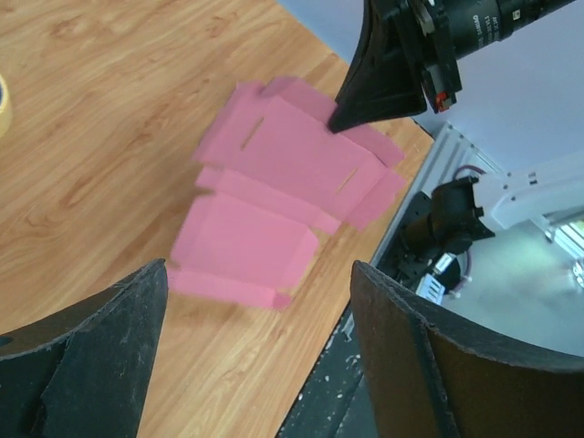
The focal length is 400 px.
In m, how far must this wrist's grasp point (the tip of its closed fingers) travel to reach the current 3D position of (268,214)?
0.24

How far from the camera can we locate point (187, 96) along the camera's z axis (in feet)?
1.89

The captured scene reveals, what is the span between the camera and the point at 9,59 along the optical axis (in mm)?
475

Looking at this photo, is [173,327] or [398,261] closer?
[173,327]

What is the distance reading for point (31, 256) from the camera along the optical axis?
40.5 cm

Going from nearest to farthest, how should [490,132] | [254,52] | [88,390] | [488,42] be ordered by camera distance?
1. [88,390]
2. [488,42]
3. [254,52]
4. [490,132]

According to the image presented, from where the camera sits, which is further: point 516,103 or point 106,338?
point 516,103

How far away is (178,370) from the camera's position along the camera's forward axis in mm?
430

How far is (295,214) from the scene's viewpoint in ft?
1.34

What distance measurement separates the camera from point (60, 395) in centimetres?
6.7

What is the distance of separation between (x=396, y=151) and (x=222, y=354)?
0.978 feet

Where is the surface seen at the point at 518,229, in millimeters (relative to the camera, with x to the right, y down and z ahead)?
(437, 21, 795)

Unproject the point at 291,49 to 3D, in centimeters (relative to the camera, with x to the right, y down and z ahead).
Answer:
(-0.2, -30.4, 71.2)

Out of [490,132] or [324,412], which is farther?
[490,132]

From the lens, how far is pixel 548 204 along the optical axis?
0.47 meters

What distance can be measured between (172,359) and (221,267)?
0.13 metres

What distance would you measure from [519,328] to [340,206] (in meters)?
0.47

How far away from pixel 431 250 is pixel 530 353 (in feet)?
1.81

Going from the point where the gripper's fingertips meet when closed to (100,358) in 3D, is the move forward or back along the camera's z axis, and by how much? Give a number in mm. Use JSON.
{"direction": "back", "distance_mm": 64}

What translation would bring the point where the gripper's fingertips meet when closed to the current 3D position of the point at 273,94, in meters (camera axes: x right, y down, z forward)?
(-0.003, -0.119, 0.169)

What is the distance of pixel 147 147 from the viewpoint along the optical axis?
1.692 feet

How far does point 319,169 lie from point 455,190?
25.2 centimetres

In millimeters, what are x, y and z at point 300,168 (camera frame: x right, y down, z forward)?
(7, -48, 377)

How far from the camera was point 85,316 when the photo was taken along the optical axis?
0.285ft

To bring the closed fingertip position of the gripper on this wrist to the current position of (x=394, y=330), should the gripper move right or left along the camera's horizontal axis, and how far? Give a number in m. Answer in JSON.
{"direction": "right", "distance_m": 0.039}

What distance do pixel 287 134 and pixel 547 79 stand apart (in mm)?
568

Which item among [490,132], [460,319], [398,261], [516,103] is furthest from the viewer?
[490,132]
